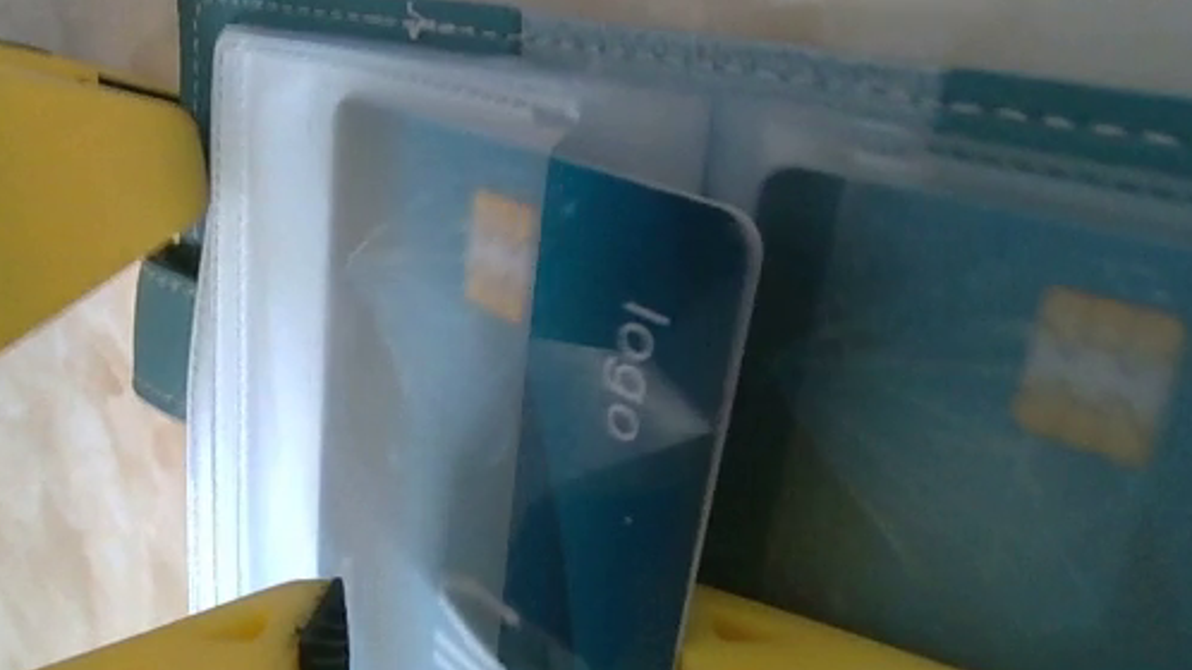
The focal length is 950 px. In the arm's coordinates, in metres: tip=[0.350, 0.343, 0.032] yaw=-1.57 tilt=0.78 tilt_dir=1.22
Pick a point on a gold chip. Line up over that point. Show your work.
Gold chip: pixel (1023, 405)
Going straight down, the gripper lands at: (490, 626)
Offset right in the picture ≈ 0.041 m
Offset up in the picture ≈ 0.029 m
Picture right, in the arm's axes = (cos(yaw), sin(yaw)) = (cos(-1.57), sin(-1.57)) = (0.001, -1.000)
Picture up, in the arm's axes = (-sin(yaw), cos(yaw)) = (1.000, 0.001)
Move = offset right · picture right + offset up · picture up = 0.041 · (0.001, -1.000) + 0.029 · (1.000, 0.001) = (0.029, -0.041) m
Target = tip + move = (0.350, 0.343) + (0.029, -0.041) = (0.379, 0.302) m
Distance to move = √(0.029² + (-0.041)²) = 0.050 m
Lined up before the move (within 0.02 m)? 0.050 ≥ 0.02, so no
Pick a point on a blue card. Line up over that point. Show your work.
Blue card: pixel (616, 453)
Going straight down, the gripper lands at: (490, 626)
Offset right in the picture ≈ 0.014 m
Offset up in the picture ≈ 0.022 m
Picture right, in the arm's axes = (cos(yaw), sin(yaw)) = (cos(-1.57), sin(-1.57)) = (0.001, -1.000)
Picture up, in the arm's axes = (-sin(yaw), cos(yaw)) = (1.000, 0.001)
Move = offset right · picture right + offset up · picture up = 0.014 · (0.001, -1.000) + 0.022 · (1.000, 0.001) = (0.022, -0.014) m
Target = tip + move = (0.350, 0.343) + (0.022, -0.014) = (0.372, 0.329) m
Distance to move = √(0.022² + (-0.014)²) = 0.026 m
Lined up before the move (within 0.02 m)? 0.026 ≥ 0.02, so no
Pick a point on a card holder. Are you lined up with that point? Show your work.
Card holder: pixel (353, 22)
Going straight down, the gripper lands at: (490, 626)
Offset right in the picture ≈ -0.033 m
Offset up in the picture ≈ 0.059 m
Picture right, in the arm's axes = (cos(yaw), sin(yaw)) = (cos(-1.57), sin(-1.57)) = (0.001, -1.000)
Picture up, in the arm's axes = (-sin(yaw), cos(yaw)) = (1.000, 0.001)
Move = offset right · picture right + offset up · picture up = -0.033 · (0.001, -1.000) + 0.059 · (1.000, 0.001) = (0.059, 0.033) m
Target = tip + move = (0.350, 0.343) + (0.059, 0.033) = (0.409, 0.376) m
Distance to move = √(0.059² + 0.033²) = 0.068 m
Lined up (within 0.02 m)? 0.068 ≥ 0.02, so no
